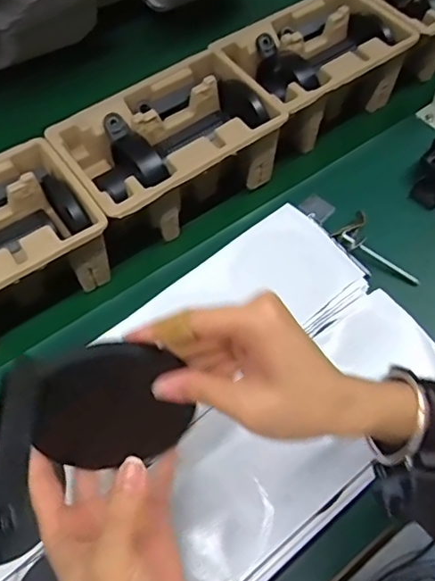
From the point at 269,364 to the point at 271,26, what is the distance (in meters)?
0.521

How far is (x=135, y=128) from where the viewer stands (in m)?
0.596

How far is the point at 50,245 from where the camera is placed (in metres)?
0.517

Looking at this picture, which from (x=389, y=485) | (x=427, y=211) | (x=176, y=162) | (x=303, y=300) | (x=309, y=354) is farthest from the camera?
(x=427, y=211)

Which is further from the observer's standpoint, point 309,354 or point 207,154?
point 207,154

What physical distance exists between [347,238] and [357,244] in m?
0.013

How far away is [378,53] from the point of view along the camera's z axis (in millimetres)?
638

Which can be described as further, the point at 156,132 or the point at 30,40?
the point at 30,40

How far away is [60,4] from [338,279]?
1.807 feet

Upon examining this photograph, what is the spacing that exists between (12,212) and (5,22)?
12.79 inches

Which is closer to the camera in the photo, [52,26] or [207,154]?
[207,154]

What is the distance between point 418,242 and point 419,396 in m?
0.330

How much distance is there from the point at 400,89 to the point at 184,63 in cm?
32.3

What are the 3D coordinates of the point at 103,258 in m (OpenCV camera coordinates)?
(-0.118, -0.034, 0.578)

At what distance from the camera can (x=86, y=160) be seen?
0.619 m

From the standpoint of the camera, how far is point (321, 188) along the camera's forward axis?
657 millimetres

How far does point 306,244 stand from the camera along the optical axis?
0.504 m

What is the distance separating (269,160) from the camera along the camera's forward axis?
0.634 metres

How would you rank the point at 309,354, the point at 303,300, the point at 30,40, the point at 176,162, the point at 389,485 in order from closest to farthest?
the point at 309,354 < the point at 389,485 < the point at 303,300 < the point at 176,162 < the point at 30,40

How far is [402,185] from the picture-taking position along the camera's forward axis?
2.217ft

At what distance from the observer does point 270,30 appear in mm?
663

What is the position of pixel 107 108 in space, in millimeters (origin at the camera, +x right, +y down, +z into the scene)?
(-118, -197, 597)

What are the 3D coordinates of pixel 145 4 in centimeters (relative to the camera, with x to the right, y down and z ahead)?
(-11.0, -44.4, 85.5)
